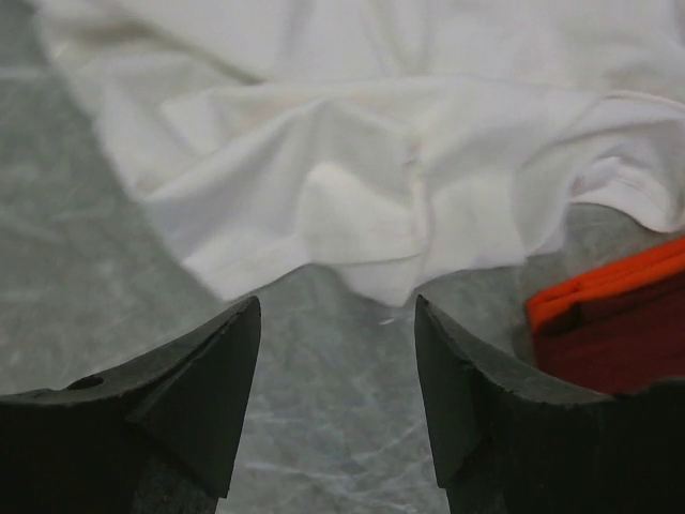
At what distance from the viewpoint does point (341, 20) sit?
0.224 m

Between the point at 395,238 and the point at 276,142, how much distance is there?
0.303ft

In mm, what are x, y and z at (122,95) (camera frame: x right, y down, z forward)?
(-122, -85, 222)

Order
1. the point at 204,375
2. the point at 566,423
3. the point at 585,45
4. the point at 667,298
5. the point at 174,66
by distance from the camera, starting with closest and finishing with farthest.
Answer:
the point at 566,423, the point at 204,375, the point at 174,66, the point at 585,45, the point at 667,298

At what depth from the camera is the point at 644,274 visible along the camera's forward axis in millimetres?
284

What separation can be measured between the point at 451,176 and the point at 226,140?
13.3 centimetres

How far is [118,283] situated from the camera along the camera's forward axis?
0.852 ft

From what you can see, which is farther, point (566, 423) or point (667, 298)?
point (667, 298)

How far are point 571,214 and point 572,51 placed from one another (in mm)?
102

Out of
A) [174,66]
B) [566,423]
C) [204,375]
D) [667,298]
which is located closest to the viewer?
[566,423]

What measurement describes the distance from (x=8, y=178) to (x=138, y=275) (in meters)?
0.086

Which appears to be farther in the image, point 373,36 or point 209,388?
point 373,36

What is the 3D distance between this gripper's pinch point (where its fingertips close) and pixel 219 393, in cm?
5.6

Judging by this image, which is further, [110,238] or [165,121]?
[110,238]

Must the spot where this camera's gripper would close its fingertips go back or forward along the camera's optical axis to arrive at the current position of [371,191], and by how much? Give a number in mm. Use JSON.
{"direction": "forward", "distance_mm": 96}

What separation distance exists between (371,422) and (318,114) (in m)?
0.229

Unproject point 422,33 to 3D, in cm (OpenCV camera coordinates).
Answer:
(3.9, -12.1, 23.0)

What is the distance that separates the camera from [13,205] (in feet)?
0.778

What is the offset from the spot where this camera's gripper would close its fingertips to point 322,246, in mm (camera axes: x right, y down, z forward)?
(-13, -23, 118)

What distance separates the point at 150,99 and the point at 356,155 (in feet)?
0.381

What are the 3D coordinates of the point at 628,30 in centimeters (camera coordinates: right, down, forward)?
(16.0, -12.9, 24.0)

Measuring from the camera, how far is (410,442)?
1.091 feet

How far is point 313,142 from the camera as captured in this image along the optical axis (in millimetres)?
218

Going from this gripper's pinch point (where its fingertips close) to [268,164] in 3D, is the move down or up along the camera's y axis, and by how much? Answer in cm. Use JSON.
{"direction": "up", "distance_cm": 6.6}

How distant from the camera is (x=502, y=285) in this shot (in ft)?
0.971

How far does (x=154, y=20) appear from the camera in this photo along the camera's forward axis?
213 millimetres

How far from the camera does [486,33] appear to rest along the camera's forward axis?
0.764 feet
